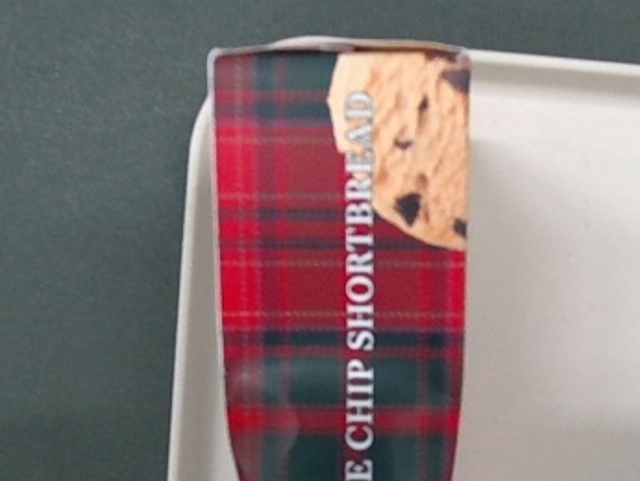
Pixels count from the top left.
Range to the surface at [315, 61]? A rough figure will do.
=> 10 centimeters
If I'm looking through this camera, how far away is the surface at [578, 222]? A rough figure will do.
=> 19 centimeters
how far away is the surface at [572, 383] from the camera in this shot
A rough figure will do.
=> 19 centimeters
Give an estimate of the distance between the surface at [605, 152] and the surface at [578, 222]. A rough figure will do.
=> 2 centimeters
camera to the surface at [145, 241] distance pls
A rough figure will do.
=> 20 centimeters
